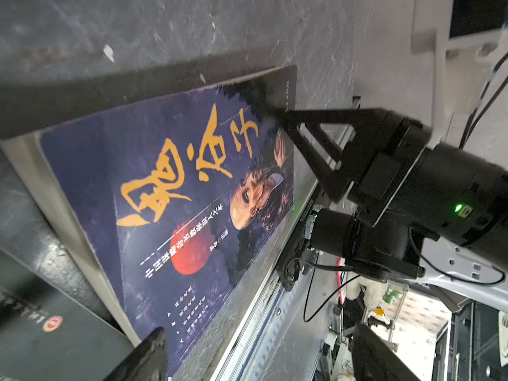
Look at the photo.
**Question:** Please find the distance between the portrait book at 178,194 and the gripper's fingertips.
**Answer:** Around 0.083 m

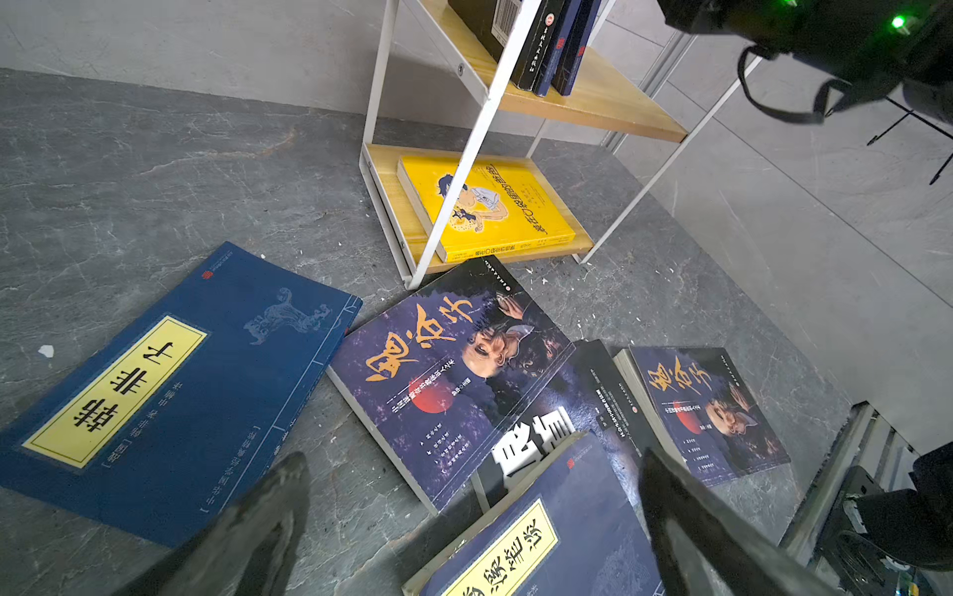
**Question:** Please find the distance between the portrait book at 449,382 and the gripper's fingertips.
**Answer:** Around 0.194 m

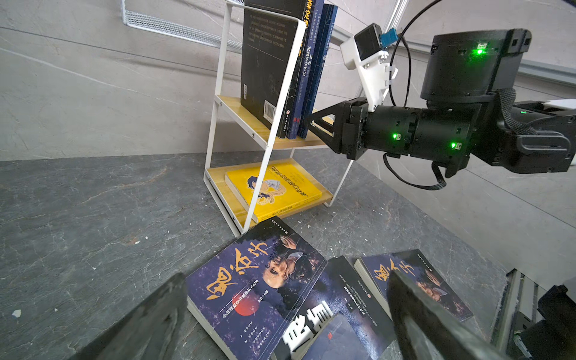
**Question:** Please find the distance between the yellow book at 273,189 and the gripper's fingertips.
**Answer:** Around 0.388 m

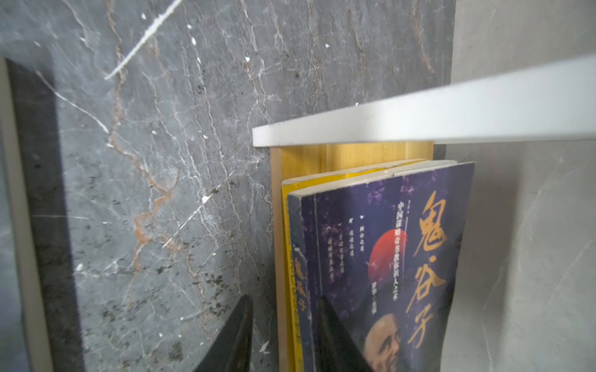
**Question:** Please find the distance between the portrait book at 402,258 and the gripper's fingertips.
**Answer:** Around 0.079 m

